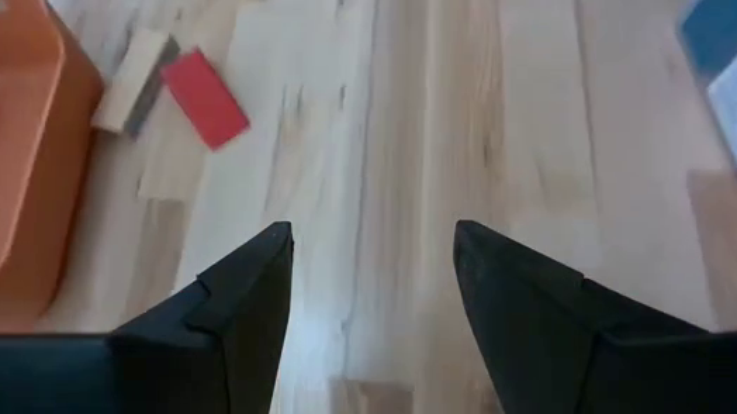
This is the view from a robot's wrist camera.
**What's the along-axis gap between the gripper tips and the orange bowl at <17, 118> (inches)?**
8.1in ahead.

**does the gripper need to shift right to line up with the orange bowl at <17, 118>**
nope

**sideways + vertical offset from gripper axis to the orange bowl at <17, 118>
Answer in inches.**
Go 8.9in to the left and 0.8in down.

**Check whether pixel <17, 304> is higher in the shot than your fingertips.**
Nope.

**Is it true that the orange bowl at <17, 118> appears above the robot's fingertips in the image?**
Yep.

